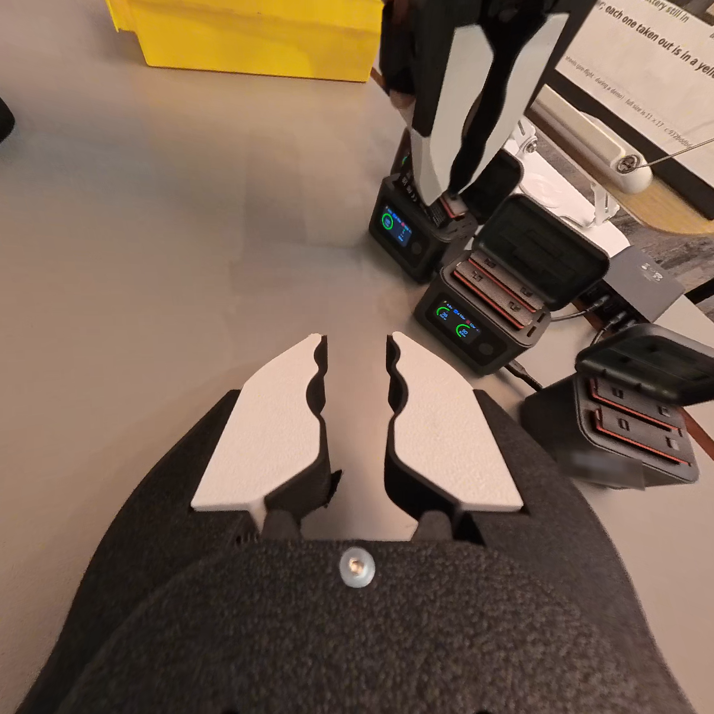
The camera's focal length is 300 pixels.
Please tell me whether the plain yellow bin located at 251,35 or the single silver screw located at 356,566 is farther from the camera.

plain yellow bin

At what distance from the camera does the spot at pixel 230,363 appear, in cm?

18.5

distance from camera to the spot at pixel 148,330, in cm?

18.2

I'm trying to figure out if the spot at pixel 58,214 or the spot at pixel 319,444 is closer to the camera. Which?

spot at pixel 319,444

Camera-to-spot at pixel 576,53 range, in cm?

22.7

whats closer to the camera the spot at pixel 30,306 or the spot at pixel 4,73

spot at pixel 30,306

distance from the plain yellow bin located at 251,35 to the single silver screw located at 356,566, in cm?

47.8

